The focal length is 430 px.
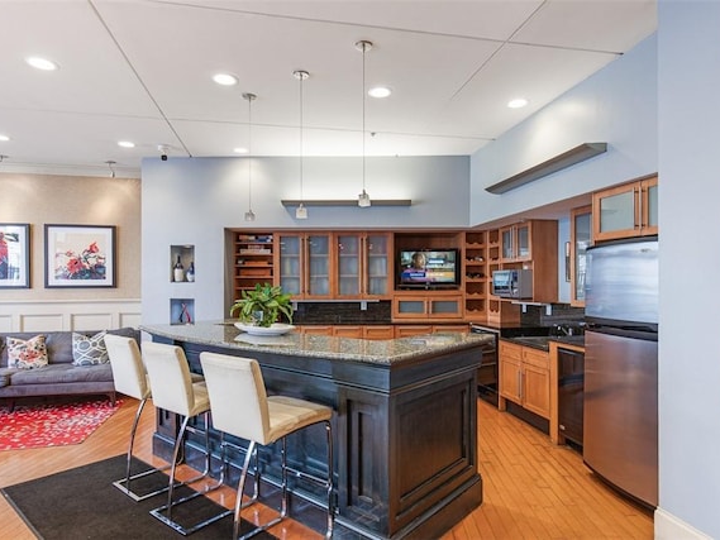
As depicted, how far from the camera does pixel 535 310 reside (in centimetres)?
528

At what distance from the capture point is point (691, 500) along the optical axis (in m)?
2.13

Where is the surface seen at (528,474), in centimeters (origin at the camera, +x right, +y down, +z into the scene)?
(129, 157, 322)

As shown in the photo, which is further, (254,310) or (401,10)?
(254,310)

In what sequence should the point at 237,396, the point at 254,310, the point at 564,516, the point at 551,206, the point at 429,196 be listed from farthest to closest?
the point at 429,196, the point at 551,206, the point at 254,310, the point at 564,516, the point at 237,396

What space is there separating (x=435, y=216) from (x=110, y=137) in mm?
3894

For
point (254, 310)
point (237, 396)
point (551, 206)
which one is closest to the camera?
point (237, 396)

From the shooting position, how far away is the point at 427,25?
266 centimetres

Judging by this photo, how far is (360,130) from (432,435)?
10.8 feet

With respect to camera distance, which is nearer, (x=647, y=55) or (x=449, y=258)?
(x=647, y=55)

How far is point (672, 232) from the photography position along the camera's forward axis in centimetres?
225

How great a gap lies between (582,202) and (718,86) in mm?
1727

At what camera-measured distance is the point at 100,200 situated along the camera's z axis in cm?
628

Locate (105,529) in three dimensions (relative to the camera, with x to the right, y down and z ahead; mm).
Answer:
(-1515, 1547, 2580)

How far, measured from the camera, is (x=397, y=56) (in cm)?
303

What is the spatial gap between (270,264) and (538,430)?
12.7ft

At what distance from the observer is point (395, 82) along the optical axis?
3454mm

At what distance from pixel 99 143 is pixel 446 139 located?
159 inches

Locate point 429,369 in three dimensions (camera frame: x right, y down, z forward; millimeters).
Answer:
(401, 574, 2436)

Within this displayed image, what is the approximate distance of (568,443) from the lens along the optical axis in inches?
148

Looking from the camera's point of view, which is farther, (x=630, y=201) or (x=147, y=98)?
(x=147, y=98)

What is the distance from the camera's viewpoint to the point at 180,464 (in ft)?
11.4

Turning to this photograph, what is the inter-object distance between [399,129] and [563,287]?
8.48 ft
